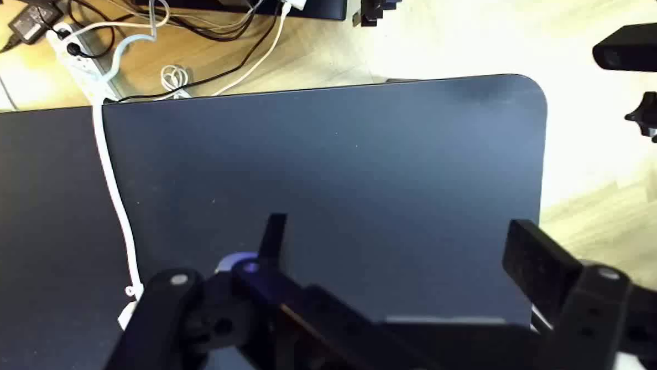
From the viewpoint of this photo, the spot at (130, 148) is 513 mm away.
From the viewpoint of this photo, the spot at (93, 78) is 982 mm away.
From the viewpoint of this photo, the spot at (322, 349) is 83 mm away.
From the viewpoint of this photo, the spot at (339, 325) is 86 mm away.
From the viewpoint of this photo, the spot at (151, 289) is 103 mm away.
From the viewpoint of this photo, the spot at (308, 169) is 542 mm away.
